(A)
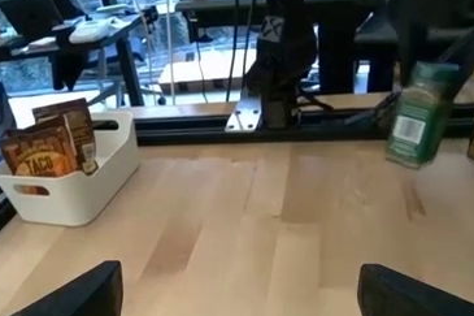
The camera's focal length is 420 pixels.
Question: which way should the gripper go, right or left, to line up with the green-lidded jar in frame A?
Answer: right

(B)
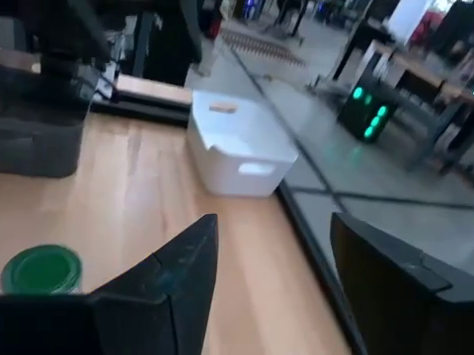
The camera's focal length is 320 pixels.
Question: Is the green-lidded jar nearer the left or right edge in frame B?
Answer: left

